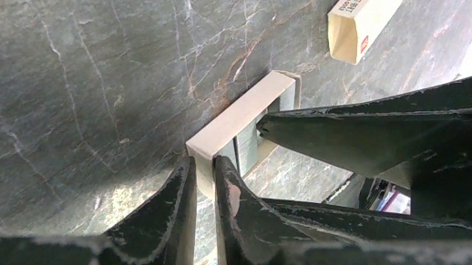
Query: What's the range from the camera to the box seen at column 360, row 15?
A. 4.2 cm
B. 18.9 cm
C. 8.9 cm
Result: B
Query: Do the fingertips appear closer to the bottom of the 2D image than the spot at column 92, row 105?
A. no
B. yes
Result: B
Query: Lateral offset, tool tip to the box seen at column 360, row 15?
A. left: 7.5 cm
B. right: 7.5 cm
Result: B
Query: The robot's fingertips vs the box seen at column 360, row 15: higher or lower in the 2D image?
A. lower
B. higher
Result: A
